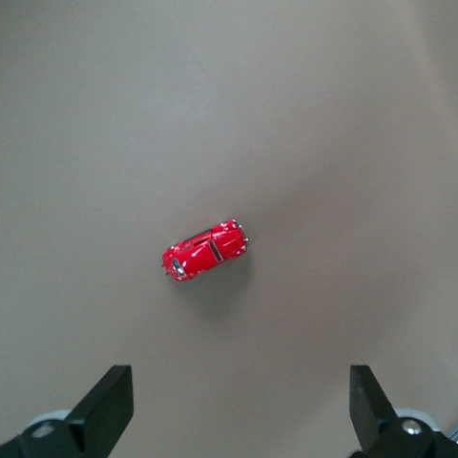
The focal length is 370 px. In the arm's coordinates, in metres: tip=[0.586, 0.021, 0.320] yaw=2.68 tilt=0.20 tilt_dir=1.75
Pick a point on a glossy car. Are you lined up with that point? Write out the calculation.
Glossy car: at (220, 243)
Where the gripper would land: (227, 221)
Gap right in the image ≈ -0.009 m
Gap up in the image ≈ -0.024 m
Image right, in the arm's axes = (cos(yaw), sin(yaw)) = (cos(2.68), sin(2.68)) = (-0.895, 0.445)
Image up, in the arm's axes = (-sin(yaw), cos(yaw)) = (-0.445, -0.895)
Move = gap right × image right + gap up × image up = -0.009 × (-0.895, 0.445) + (-0.024) × (-0.445, -0.895) = (0.019, 0.017) m
New position = tip + move = (0.586, 0.021) + (0.019, 0.017) = (0.605, 0.038) m
Length of the move = √(0.019² + 0.017²) = 0.025 m
Lined up (within 0.02 m)? 0.025 ≥ 0.02, so no
